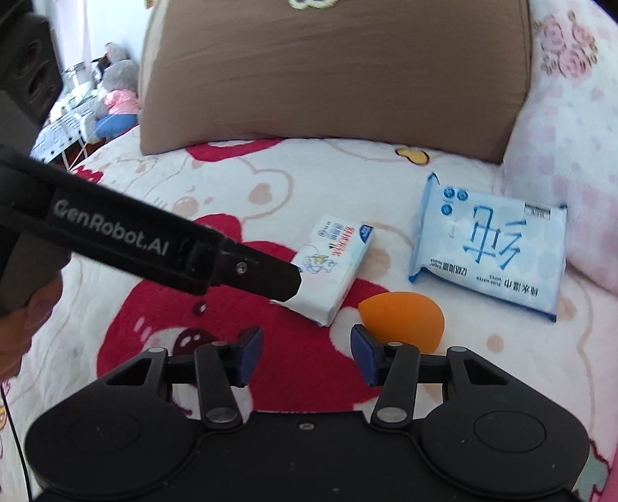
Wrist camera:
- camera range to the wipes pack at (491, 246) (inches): 6.4
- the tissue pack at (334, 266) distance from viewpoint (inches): 7.4
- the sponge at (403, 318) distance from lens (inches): 5.8
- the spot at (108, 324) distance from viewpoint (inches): 8.3
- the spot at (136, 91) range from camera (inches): 31.3
